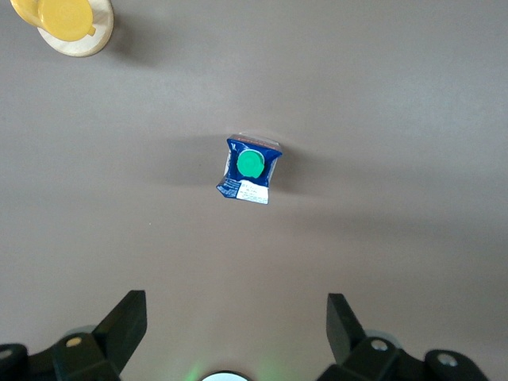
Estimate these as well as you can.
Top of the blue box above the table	20.7 centimeters
